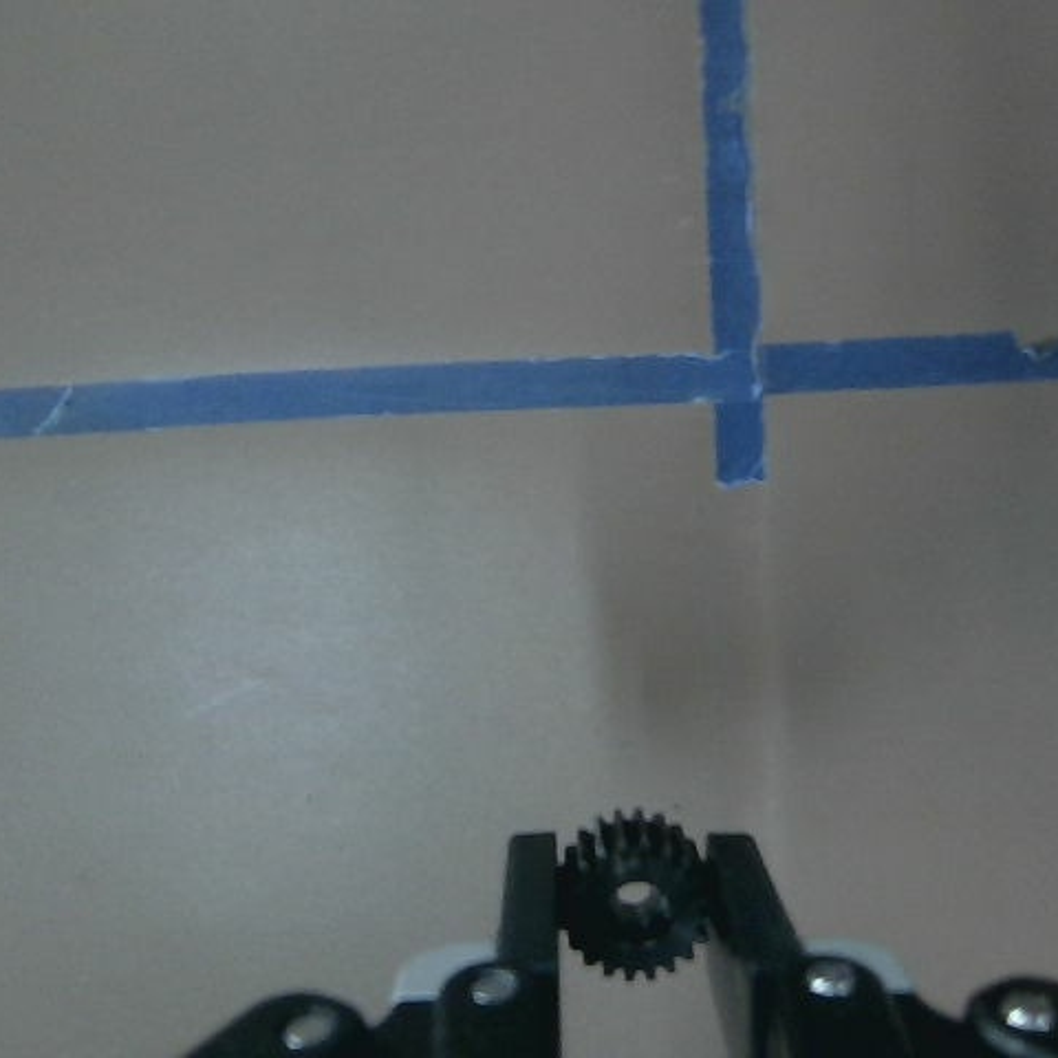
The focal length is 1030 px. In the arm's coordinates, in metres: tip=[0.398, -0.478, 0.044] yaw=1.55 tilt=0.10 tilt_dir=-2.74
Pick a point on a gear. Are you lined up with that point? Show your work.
Gear: at (631, 880)
Where the gripper would land: (631, 898)
Error right in the image ≈ 0.000 m
Error up in the image ≈ 0.006 m
Image right, in the arm's axes = (cos(yaw), sin(yaw)) = (cos(1.55), sin(1.55)) = (0.021, 1.000)
Image up, in the arm's axes = (-sin(yaw), cos(yaw)) = (-1.000, 0.021)
Move = error right · image right + error up · image up = 0.000 · (0.021, 1.000) + 0.006 · (-1.000, 0.021) = (-0.006, 0.000) m
Target = tip + move = (0.398, -0.478) + (-0.006, 0.000) = (0.392, -0.478) m
Length of the move = √((-0.006)² + 0.000²) = 0.006 m
Lined up (within 0.02 m)? 0.006 < 0.02, so yes
